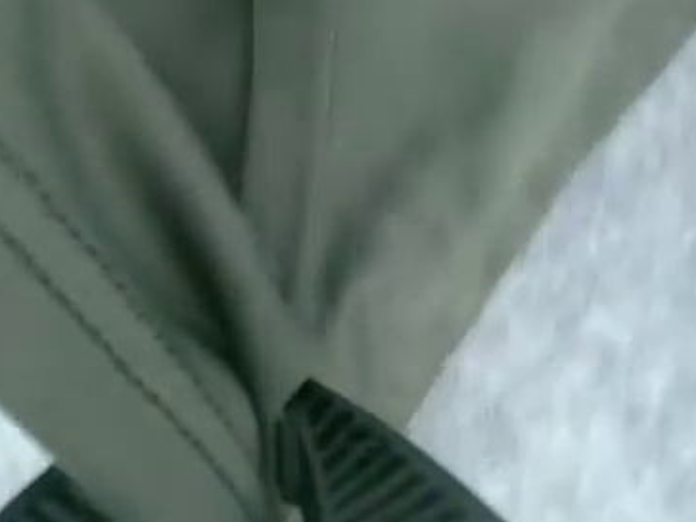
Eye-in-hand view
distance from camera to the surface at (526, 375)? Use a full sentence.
The camera is separated from the surface at (526, 375) by 0.228 meters.
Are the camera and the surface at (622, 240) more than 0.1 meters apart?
Yep.
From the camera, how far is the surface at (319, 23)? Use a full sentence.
Measured from the camera, the surface at (319, 23) is 0.194 meters away.
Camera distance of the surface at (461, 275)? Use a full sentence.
The scene depth at the surface at (461, 275) is 0.208 meters.
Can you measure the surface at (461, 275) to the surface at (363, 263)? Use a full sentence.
Taking depth into account, the surface at (461, 275) and the surface at (363, 263) are 0.024 meters apart.
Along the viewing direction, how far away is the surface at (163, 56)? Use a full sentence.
Seen from the camera, the surface at (163, 56) lies at a depth of 0.194 meters.
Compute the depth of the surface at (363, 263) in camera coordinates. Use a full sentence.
From the viewpoint of this photo, the surface at (363, 263) is 0.203 meters away.
